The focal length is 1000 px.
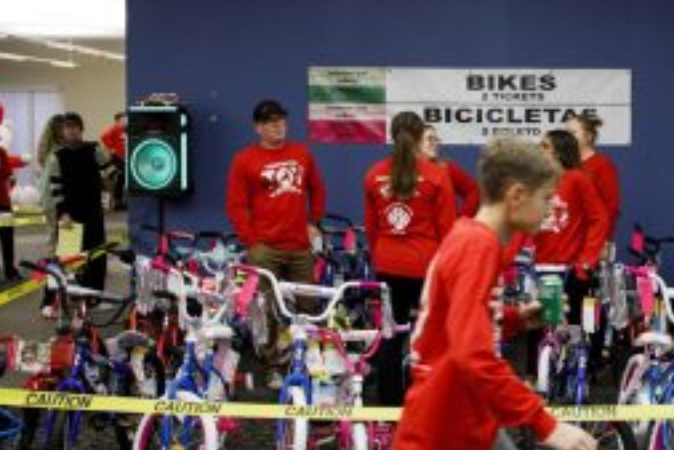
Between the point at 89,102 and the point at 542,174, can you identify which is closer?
the point at 542,174

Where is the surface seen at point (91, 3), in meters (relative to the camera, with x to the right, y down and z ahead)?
(-3.14, -2.91, 13.91)

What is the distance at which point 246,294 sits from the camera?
13.2 feet

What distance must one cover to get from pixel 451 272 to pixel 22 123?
2061cm

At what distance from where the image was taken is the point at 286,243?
5580 mm

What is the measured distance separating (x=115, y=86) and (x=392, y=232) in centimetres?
1747

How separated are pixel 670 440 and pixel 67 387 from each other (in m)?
2.30

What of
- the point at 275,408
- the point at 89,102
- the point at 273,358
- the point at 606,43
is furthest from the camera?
the point at 89,102

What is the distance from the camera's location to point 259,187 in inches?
217

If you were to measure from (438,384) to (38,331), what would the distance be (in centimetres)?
633

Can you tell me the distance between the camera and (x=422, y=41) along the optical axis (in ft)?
23.9

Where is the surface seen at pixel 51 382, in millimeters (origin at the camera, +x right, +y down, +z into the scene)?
(-1086, 612, 4167)

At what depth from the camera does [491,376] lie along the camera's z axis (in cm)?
196

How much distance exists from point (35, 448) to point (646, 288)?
2.72 m

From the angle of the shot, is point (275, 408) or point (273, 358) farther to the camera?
point (273, 358)

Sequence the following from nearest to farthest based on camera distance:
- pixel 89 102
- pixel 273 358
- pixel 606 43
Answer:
1. pixel 273 358
2. pixel 606 43
3. pixel 89 102

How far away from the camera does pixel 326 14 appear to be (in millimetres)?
7366

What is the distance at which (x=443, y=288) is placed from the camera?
6.86 feet

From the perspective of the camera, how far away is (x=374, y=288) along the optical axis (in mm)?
4531

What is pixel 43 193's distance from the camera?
851 cm

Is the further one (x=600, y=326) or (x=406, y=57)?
(x=406, y=57)

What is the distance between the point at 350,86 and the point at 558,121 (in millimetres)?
1535

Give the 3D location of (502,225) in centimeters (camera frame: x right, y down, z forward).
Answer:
(35, 0, 209)
